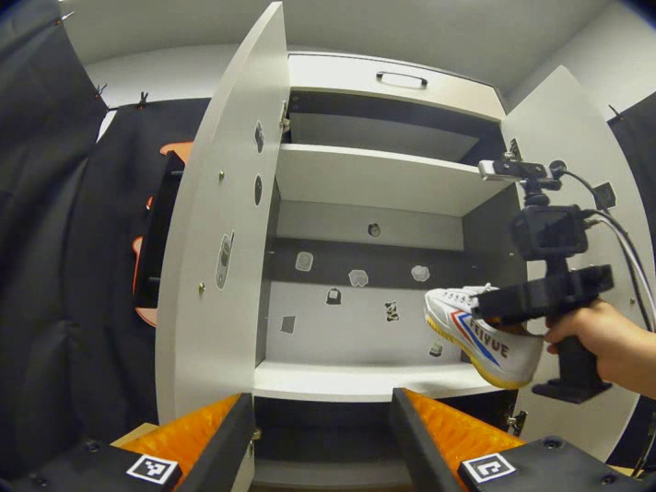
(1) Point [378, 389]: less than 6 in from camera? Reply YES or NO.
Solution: NO
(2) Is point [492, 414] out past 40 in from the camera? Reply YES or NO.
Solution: NO
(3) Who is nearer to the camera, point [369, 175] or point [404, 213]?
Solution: Point [369, 175]
